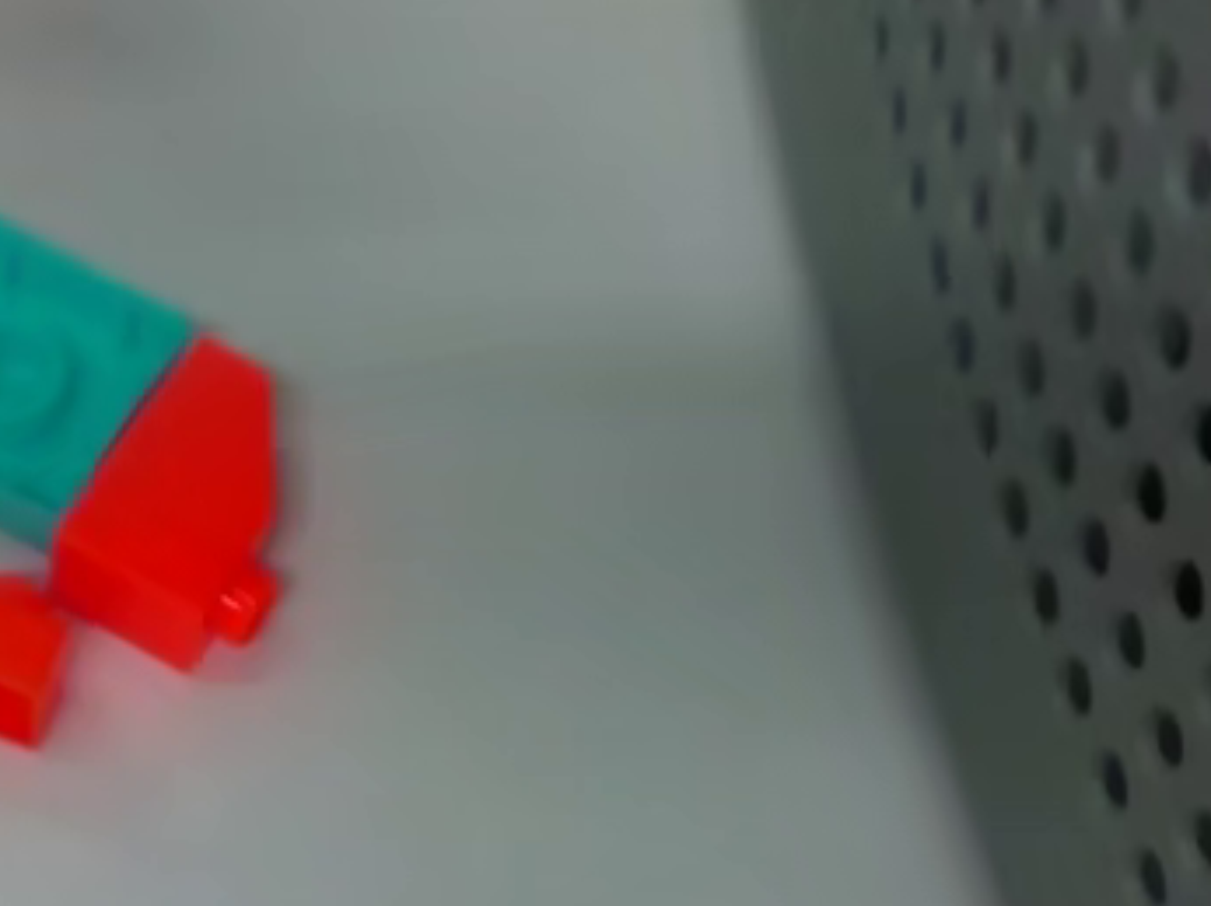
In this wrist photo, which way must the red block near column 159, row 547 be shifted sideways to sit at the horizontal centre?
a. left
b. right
b
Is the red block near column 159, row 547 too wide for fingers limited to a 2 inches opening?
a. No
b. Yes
a
